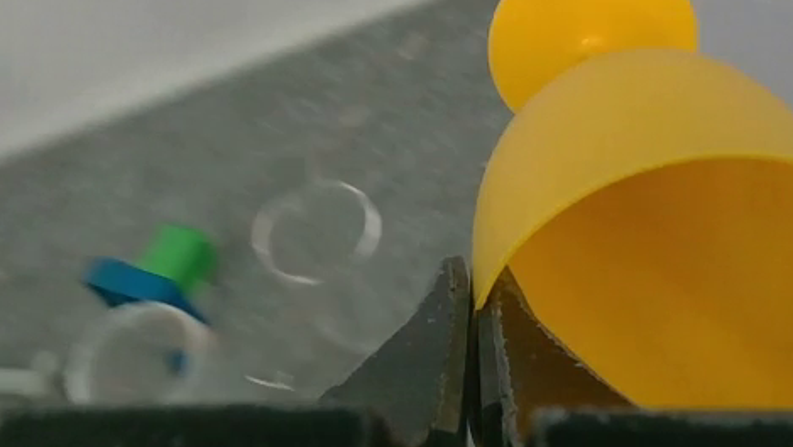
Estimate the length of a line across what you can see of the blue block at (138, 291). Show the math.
Real size ~ 7.8 cm
Endpoints: (86, 274), (199, 311)
Size in pixels = sqrt((199 - 86)**2 + (311 - 274)**2) = 119 px
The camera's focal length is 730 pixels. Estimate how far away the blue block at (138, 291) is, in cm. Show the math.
Depth = focal length * real size / size in pixels = 730 * 7.8 / 119 = 47.8 cm
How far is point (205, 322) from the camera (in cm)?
53.6
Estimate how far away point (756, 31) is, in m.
0.506
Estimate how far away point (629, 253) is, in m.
0.176
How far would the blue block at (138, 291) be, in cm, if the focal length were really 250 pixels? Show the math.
Depth = focal length * real size / size in pixels = 250 * 7.8 / 119 = 16.4 cm
